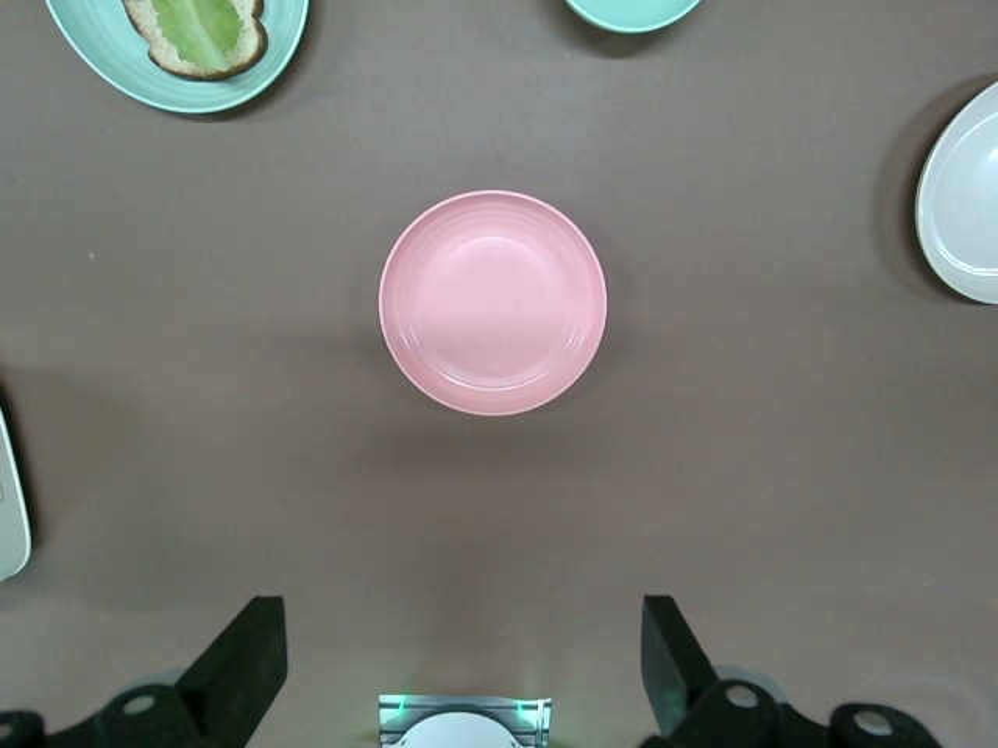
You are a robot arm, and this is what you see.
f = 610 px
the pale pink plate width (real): 7.8 inches
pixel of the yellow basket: Not in frame
